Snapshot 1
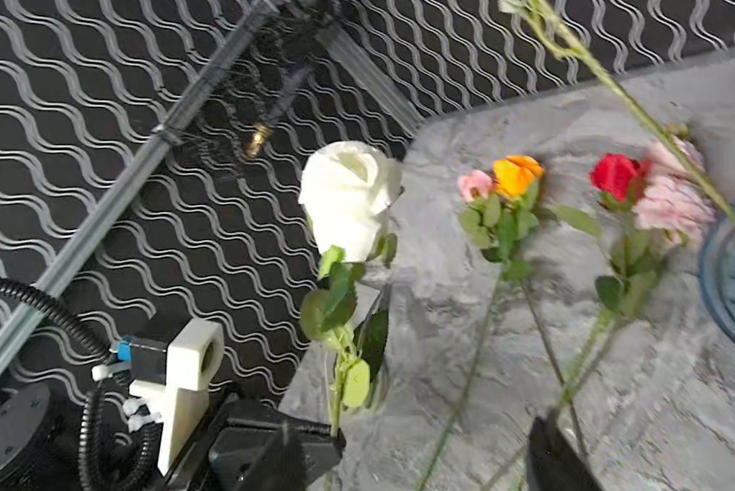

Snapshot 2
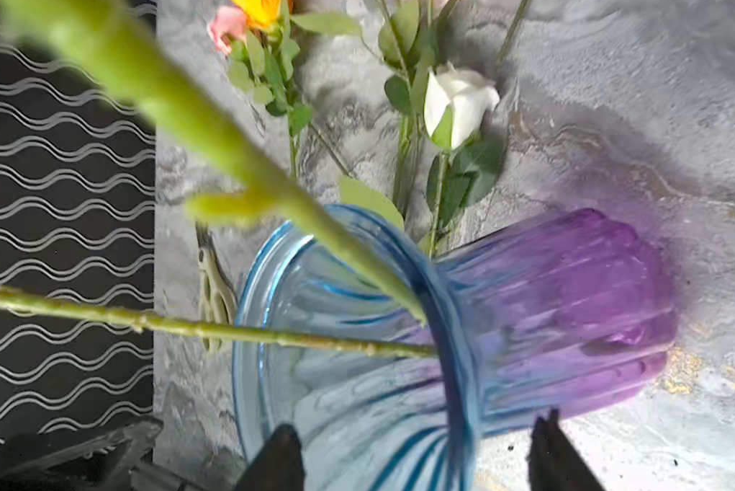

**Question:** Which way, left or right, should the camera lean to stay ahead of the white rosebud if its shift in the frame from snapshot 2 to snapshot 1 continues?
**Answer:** left

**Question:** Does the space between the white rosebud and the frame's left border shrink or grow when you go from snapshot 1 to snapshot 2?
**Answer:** grow

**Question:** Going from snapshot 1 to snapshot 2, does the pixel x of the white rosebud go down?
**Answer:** no

